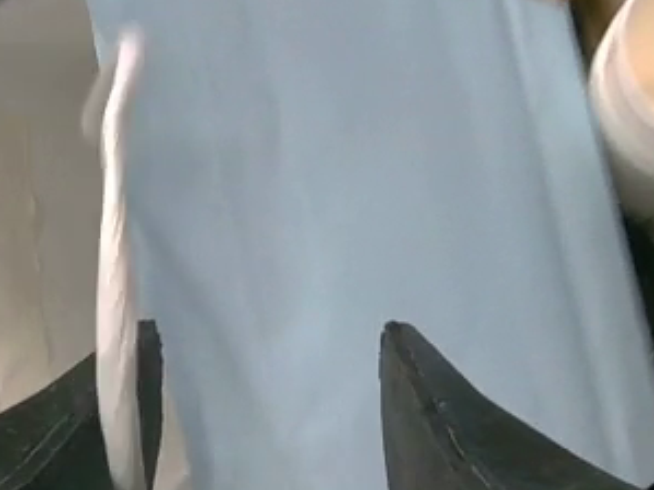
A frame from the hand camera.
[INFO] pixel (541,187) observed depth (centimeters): 34.0
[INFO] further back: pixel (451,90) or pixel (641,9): pixel (641,9)
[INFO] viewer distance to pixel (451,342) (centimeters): 27.5
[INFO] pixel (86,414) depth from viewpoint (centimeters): 10.1
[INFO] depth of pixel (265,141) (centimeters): 22.5
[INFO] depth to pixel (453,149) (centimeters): 29.4
